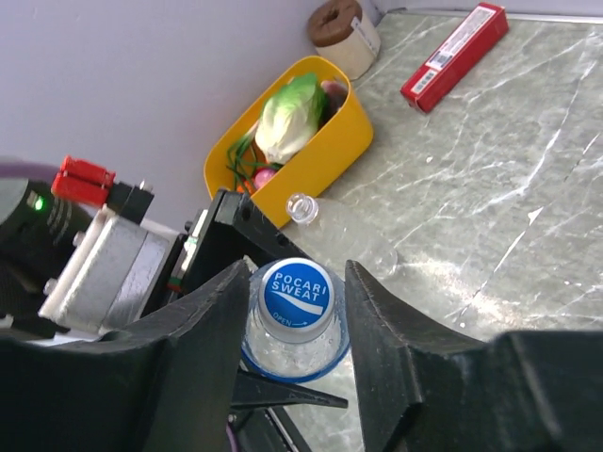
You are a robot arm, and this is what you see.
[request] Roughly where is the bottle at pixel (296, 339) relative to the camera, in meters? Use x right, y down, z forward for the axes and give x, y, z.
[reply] -0.005, 0.045, 0.143
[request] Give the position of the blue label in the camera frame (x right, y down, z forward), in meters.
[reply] -0.005, 0.026, 0.143
